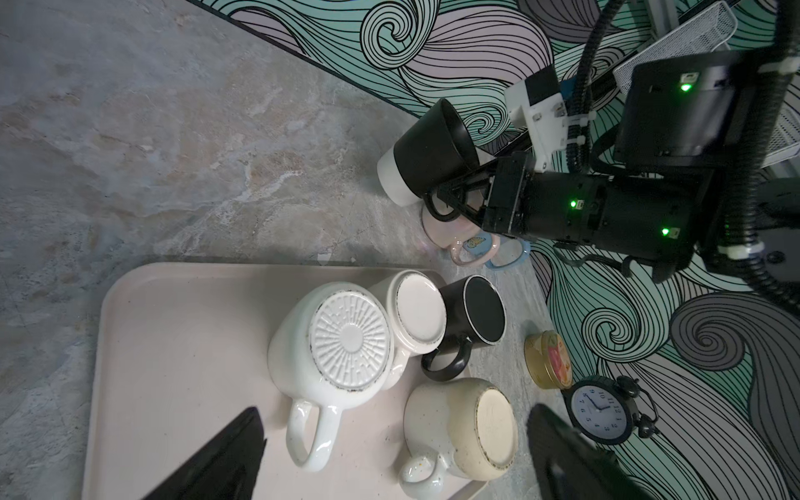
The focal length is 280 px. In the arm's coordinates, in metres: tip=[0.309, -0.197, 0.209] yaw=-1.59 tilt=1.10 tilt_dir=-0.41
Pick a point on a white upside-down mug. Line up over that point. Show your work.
White upside-down mug: at (346, 342)
Where the gripper would land: (248, 424)
Offset right in the picture ≈ 0.039 m
Offset up in the picture ≈ 0.051 m
Picture right, in the arm's axes = (cos(yaw), sin(yaw)) = (cos(-1.59), sin(-1.59)) = (-0.019, -1.000)
Picture up, in the arm's axes = (-sin(yaw), cos(yaw)) = (1.000, -0.019)
Move = offset right × picture right + offset up × picture up = 0.039 × (-0.019, -1.000) + 0.051 × (1.000, -0.019) = (0.050, -0.040) m
Goal = tip + move = (0.309, -0.197) + (0.050, -0.040) = (0.359, -0.237) m
Length of the move = √(0.050² + (-0.040)²) = 0.064 m
Already lined up (within 0.02 m)? 0.064 ≥ 0.02, so no
